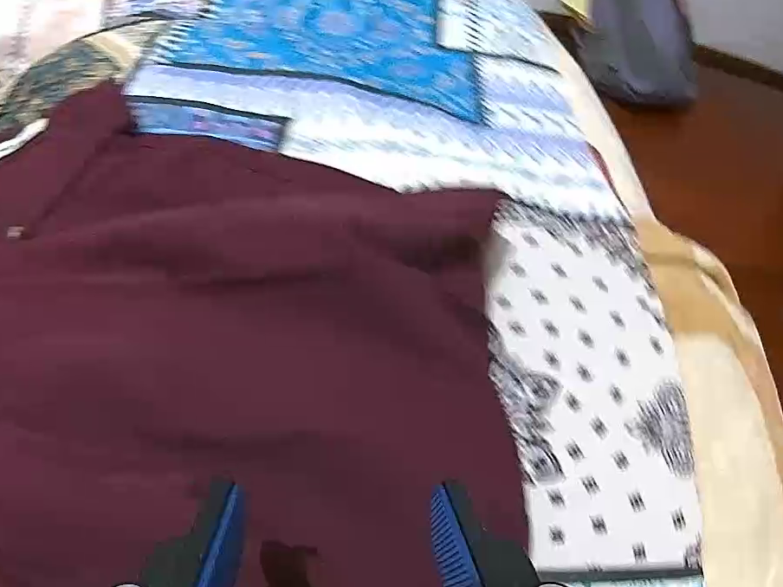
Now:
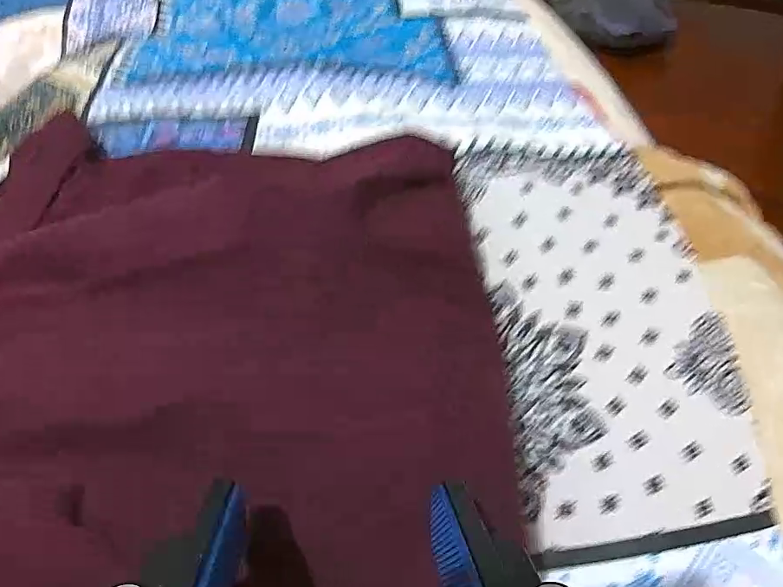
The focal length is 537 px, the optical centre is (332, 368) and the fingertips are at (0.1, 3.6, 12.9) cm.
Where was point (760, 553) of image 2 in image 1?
out of view
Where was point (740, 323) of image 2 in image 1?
[699, 395]
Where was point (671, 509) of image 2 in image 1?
[610, 548]
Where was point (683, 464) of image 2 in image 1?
[628, 511]
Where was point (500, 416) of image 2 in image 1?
[489, 440]
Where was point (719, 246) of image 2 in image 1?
[694, 321]
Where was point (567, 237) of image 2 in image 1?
[556, 292]
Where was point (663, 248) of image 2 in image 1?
[642, 315]
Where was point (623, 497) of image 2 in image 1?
[570, 532]
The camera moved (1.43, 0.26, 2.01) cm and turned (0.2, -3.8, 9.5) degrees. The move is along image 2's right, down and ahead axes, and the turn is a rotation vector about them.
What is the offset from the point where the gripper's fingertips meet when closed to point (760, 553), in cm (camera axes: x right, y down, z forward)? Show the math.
In image 1: out of view, so can't triangulate
Depth by eye: about 13.9 cm
Right of the camera: about 15.5 cm
Down from the camera: about 6.7 cm
From the fingertips = (right, down, depth) - fingertips = (15.5, 6.7, 13.9) - (0.1, 3.6, 12.9) = (15.4, 3.1, 1.0) cm
Would the fingertips close on that exact spot? no
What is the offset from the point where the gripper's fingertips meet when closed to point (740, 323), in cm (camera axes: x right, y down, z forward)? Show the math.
In image 1: (699, 395)
Lens distortion: too large to triangulate
Depth by eye: about 18.2 cm
Right of the camera: about 17.6 cm
Down from the camera: about -2.0 cm
From the fingertips = (right, down, depth) - fingertips = (17.6, -2.0, 18.2) - (0.1, 3.6, 12.9) = (17.5, -5.6, 5.3) cm
Would the fingertips close on that exact spot? no
